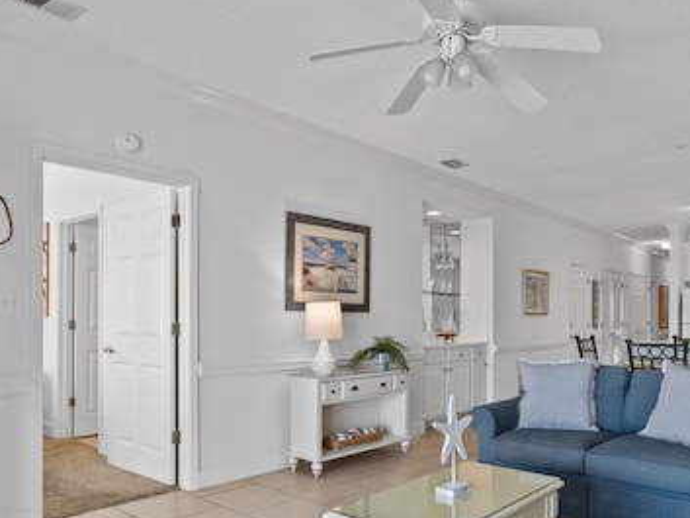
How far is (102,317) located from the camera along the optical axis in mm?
4737

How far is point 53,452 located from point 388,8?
14.4ft

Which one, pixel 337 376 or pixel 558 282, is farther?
pixel 558 282

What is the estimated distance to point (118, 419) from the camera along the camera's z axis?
14.8 ft

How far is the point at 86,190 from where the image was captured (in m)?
5.41

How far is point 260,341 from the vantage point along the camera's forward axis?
4.38 meters

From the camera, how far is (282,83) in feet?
12.9

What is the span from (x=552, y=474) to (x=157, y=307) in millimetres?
2807

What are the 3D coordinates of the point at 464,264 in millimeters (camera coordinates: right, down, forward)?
(1455, 90, 7189)

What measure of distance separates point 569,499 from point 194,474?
238 cm

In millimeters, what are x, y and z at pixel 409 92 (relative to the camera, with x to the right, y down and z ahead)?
(331, -835, 3102)

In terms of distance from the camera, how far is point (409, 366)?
18.3 feet

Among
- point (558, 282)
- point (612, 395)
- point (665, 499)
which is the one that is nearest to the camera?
point (665, 499)

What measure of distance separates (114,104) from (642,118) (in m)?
3.67

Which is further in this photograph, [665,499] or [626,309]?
[626,309]

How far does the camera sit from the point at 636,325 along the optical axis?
10958mm

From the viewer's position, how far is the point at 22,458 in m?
3.13

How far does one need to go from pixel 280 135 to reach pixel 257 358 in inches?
67.1

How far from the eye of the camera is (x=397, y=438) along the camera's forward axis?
16.3 ft

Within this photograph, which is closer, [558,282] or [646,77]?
[646,77]

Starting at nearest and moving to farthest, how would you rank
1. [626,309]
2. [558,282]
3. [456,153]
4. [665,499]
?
1. [665,499]
2. [456,153]
3. [558,282]
4. [626,309]

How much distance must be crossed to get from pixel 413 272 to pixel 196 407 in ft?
8.56

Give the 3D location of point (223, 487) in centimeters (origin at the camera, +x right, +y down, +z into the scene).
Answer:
(-83, 157, 395)
